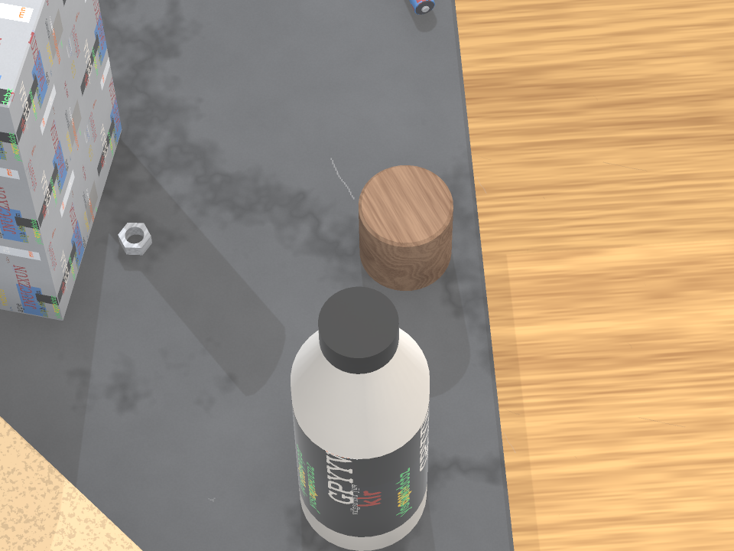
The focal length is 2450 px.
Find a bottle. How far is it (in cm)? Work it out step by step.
Location: (361, 423)
Edges: (293, 418), (428, 418)
Apparent size = 428 - 293 = 135 px
True size ≈ 5.3 cm
Distance = focal length * true size / apparent size = 2450 * 5.3 / 135 = 96.2 cm
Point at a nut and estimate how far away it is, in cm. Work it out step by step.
Location: (131, 231)
Edges: (119, 238), (151, 238)
Apparent size = 151 - 119 = 32 px
True size ≈ 1.4 cm
Distance = focal length * true size / apparent size = 2450 * 1.4 / 32 = 107.2 cm
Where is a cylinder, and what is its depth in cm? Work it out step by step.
Location: (405, 227)
Edges: (405, 165), (405, 290)
Apparent size = 290 - 165 = 125 px
True size ≈ 5.6 cm
Distance = focal length * true size / apparent size = 2450 * 5.6 / 125 = 109.8 cm
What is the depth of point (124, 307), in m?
1.087
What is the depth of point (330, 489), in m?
0.981
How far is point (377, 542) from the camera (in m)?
1.024
